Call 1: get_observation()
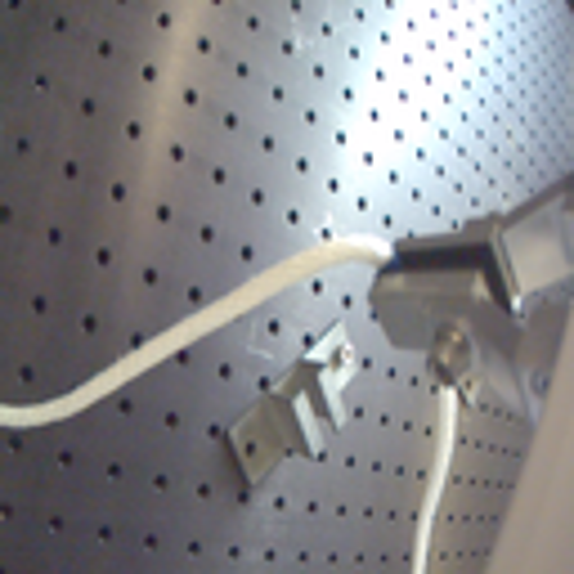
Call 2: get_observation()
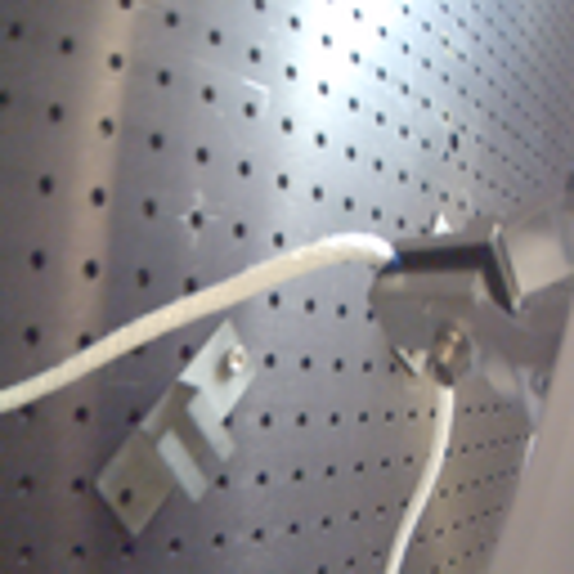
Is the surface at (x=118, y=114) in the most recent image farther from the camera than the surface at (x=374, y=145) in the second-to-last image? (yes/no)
No

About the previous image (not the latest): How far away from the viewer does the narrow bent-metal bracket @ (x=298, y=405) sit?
23.3 centimetres

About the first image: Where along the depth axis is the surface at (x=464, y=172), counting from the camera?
36.4 centimetres

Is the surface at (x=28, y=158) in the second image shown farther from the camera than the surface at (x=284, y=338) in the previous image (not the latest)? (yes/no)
No

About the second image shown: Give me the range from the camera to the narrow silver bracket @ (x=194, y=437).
21.3 centimetres

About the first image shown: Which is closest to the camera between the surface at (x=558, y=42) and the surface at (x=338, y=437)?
The surface at (x=338, y=437)

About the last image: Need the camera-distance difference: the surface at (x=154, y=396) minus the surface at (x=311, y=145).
-5.5 centimetres

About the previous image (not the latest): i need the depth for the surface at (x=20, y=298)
18.4 centimetres

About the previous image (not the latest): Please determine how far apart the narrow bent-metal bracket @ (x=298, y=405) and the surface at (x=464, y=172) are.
22.3 centimetres

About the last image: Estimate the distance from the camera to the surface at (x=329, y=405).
27.4 centimetres

